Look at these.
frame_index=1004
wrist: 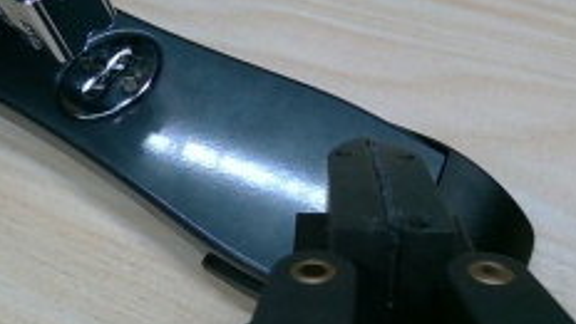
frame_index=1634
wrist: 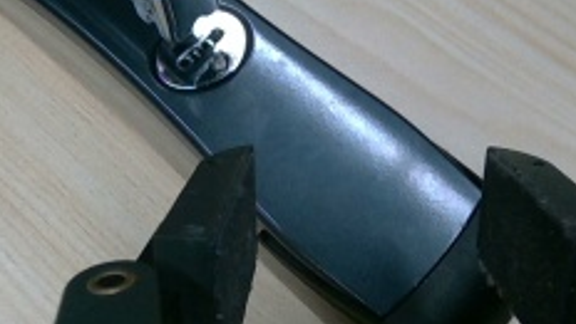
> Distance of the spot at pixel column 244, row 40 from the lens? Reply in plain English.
Roughly 15.2 centimetres from the viewpoint.
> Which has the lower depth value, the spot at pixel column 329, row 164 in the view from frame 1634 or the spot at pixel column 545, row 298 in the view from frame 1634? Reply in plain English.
The spot at pixel column 545, row 298 in the view from frame 1634 is in front.
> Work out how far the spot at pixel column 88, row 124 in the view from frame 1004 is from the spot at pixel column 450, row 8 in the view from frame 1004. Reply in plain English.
Straight line: 11.0 centimetres.
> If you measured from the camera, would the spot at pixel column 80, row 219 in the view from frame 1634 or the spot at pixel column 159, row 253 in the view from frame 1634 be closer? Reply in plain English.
Looks like the spot at pixel column 159, row 253 in the view from frame 1634.
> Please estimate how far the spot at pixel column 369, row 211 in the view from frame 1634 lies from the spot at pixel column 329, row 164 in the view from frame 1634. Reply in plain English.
roughly 1.6 centimetres
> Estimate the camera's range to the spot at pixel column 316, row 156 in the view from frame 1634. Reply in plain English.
Looks like 14.2 centimetres.
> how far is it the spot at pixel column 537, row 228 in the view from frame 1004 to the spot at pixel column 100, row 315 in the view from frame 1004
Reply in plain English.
About 10.3 centimetres.
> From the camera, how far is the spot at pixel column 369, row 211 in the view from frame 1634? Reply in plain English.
Its depth is about 13.7 centimetres.
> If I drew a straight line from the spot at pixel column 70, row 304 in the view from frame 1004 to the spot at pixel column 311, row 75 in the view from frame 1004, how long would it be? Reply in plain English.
It comes to 8.5 centimetres.
